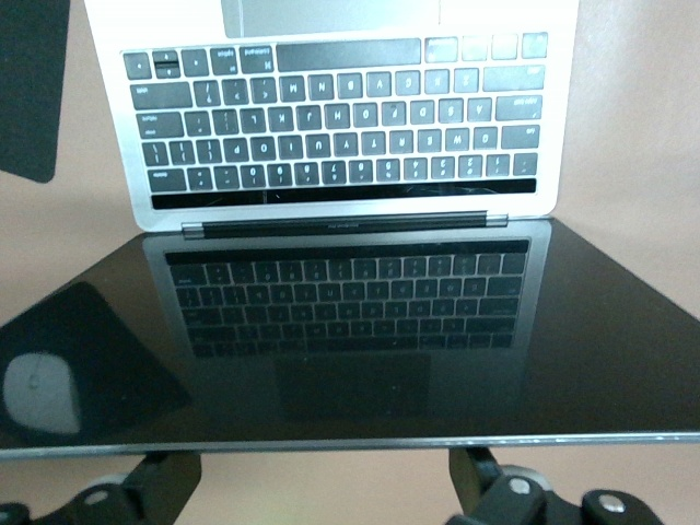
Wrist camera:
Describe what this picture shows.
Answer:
An open silver laptop, seen upside down, sits on a light brown surface, with its glossy dark screen reflecting the keyboard and a mouse, and black gripper parts at the bottom edge.
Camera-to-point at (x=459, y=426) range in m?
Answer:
About 0.129 metres.
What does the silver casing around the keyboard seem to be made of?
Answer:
It seems to be made of metal, probably aluminium.
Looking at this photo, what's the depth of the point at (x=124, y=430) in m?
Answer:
The point at (x=124, y=430) sits about 0.132 metres away.
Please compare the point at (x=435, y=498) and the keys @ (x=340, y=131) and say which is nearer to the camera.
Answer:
Closer: the keys @ (x=340, y=131)
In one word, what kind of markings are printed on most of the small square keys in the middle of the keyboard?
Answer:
Letters
